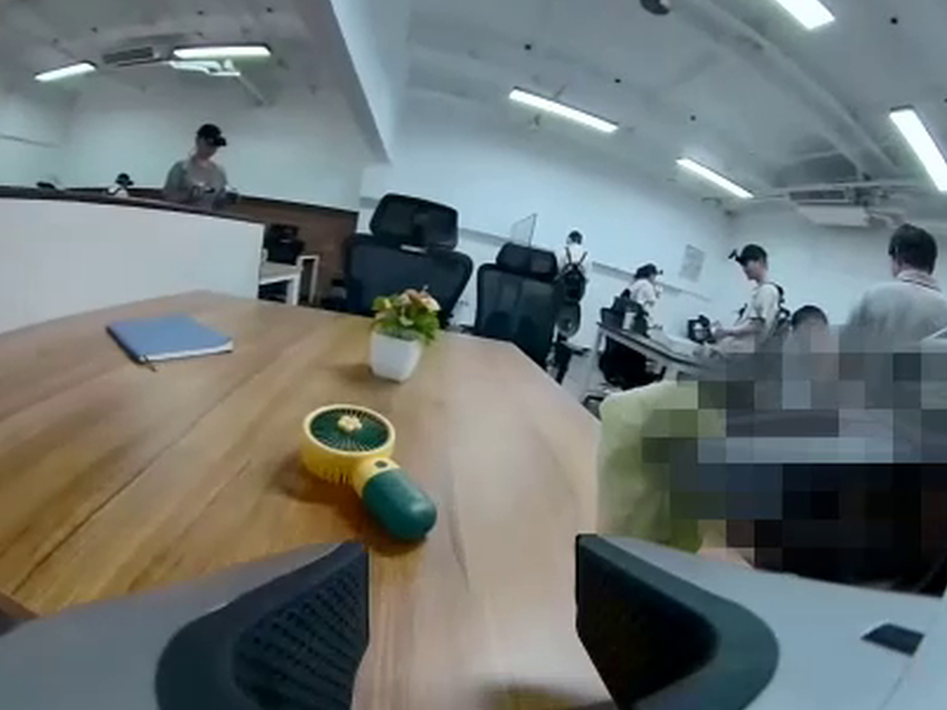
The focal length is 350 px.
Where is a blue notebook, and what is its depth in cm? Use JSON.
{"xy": [163, 337], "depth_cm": 46.9}
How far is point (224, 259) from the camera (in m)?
1.061
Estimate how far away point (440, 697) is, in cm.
14.1
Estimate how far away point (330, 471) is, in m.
0.278
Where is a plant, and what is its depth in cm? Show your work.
Location: (410, 318)
Opposite edges: (374, 316), (438, 316)
Apparent size = 438 - 374 = 64 px
Real size: about 9.7 cm
Distance = focal length * real size / apparent size = 350 * 9.7 / 64 = 53.0 cm
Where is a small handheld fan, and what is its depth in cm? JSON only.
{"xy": [346, 443], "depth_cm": 28.7}
